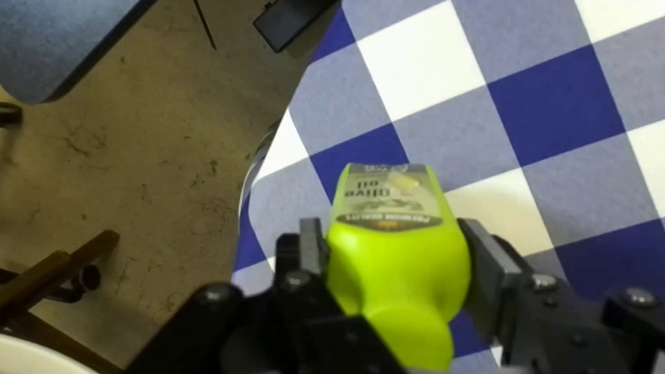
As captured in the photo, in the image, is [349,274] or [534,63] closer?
[349,274]

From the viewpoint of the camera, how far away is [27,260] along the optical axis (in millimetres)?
1130

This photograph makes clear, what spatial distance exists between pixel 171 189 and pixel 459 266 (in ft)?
3.167

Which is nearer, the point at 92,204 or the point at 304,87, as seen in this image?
the point at 304,87

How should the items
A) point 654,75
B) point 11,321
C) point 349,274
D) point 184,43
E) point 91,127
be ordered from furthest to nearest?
point 91,127 → point 184,43 → point 11,321 → point 654,75 → point 349,274

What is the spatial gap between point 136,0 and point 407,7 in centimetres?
13.2

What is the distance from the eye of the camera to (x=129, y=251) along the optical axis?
3.558ft

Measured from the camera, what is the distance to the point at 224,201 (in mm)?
1028

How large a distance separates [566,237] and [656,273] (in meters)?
0.039

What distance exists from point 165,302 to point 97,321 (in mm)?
180

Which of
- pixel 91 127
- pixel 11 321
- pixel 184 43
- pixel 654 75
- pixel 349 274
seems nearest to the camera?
pixel 349 274

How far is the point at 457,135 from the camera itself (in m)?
0.242

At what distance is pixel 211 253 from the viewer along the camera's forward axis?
1.056m

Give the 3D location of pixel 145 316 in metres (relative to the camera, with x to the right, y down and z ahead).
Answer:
(-0.409, 0.284, 1.111)

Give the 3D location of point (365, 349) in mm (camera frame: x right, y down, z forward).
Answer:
(6, 29, 95)

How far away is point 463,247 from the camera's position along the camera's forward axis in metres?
0.149

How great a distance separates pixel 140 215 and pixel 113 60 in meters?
0.317

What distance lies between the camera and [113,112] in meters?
1.023

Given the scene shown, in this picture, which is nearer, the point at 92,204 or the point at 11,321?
the point at 11,321

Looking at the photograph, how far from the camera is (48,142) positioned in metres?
1.059

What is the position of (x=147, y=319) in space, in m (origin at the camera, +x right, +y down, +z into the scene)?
(-0.405, 0.290, 1.112)

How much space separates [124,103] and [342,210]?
0.968 meters

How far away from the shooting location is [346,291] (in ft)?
0.460
